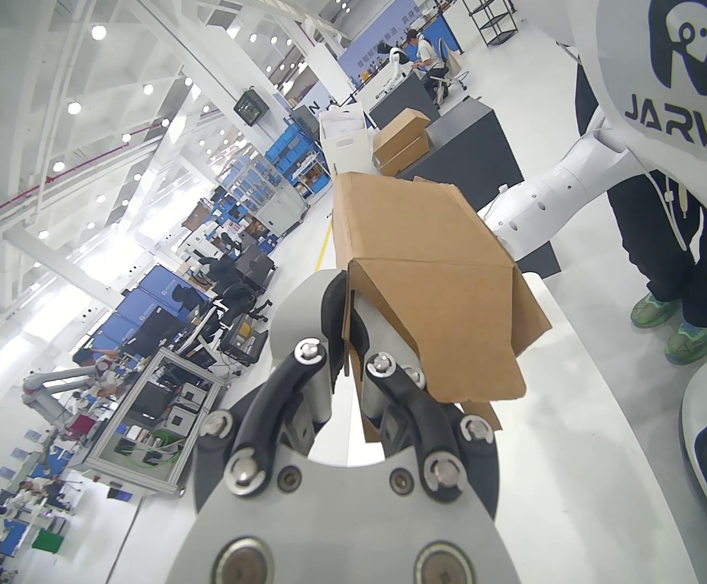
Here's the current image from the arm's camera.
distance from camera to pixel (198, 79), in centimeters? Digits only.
463.2
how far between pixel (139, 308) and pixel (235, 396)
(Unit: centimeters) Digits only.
524.7
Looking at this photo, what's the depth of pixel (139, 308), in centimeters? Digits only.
634.0
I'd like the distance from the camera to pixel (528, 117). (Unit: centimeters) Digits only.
235.5
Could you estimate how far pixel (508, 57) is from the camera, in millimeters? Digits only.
3655
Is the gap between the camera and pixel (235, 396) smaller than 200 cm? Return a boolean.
false
